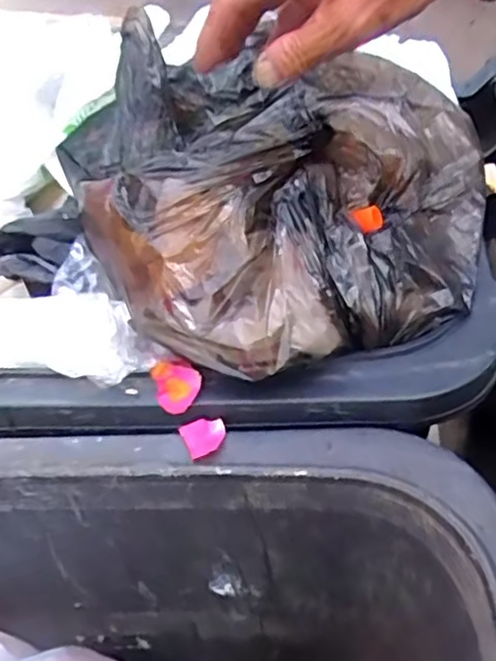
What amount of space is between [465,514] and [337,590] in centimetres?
17.8

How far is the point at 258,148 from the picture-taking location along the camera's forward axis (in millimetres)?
502

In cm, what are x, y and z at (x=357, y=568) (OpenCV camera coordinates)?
(8.5, 18.5, 50.6)

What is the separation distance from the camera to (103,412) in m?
0.485

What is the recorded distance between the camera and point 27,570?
0.575 meters

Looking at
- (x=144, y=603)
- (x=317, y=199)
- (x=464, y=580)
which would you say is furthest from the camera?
(x=144, y=603)

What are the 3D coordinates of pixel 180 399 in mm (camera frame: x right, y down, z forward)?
(-47, 49, 479)

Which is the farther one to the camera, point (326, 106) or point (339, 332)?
point (326, 106)

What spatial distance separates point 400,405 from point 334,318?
0.078m

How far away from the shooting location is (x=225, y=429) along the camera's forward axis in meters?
0.467

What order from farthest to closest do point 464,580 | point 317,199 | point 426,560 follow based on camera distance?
point 317,199
point 426,560
point 464,580

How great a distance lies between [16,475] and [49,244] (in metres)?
0.173

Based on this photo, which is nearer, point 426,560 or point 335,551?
point 426,560

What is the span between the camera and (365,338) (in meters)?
0.472

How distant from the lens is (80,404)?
487mm

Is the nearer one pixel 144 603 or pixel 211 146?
pixel 211 146

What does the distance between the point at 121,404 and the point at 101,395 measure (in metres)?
0.016

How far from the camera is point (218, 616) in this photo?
61.7 cm

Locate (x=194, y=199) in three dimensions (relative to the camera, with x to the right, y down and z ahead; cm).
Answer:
(-3.6, -9.1, 47.3)

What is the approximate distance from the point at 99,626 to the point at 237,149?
46.3 centimetres

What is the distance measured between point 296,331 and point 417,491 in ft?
0.426

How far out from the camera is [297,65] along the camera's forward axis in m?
0.401

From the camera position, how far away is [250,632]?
24.68 inches
